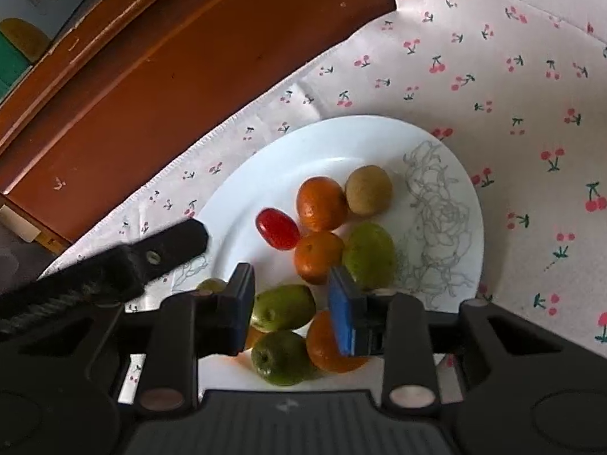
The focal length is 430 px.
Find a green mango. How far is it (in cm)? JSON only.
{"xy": [370, 255], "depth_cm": 20.3}
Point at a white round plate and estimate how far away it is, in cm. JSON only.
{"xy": [433, 219], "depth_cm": 21.4}
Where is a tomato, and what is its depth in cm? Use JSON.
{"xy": [278, 229], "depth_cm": 25.1}
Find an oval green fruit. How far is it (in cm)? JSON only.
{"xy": [280, 360], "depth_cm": 18.8}
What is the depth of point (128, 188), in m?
0.40
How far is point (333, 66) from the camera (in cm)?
35.0
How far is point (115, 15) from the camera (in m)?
0.28
